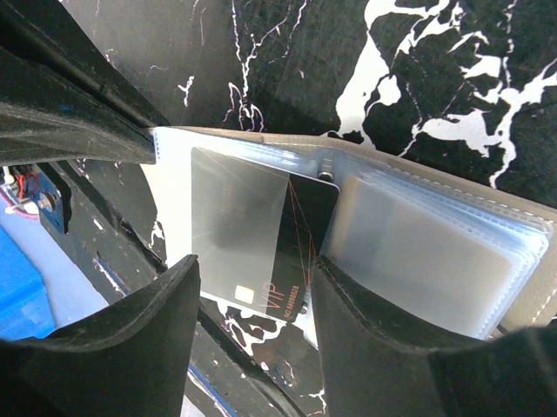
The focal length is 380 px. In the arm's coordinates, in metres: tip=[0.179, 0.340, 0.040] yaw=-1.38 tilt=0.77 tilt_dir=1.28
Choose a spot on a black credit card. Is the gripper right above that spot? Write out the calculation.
Black credit card: at (262, 208)
Spot straight below the gripper: (267, 250)
Error right in the image ≈ -0.001 m
Error up in the image ≈ 0.021 m
Image right, in the arm's axes = (cos(yaw), sin(yaw)) = (cos(-1.38), sin(-1.38)) = (0.190, -0.982)
Image up, in the arm's axes = (-sin(yaw), cos(yaw)) = (0.982, 0.190)
Move = error right × image right + error up × image up = -0.001 × (0.190, -0.982) + 0.021 × (0.982, 0.190) = (0.020, 0.005) m
Target = tip + move = (0.179, 0.340) + (0.020, 0.005) = (0.199, 0.345) m
Distance to move = √(0.020² + 0.005²) = 0.021 m
Lined up (within 0.02 m)? 0.021 ≥ 0.02, so no
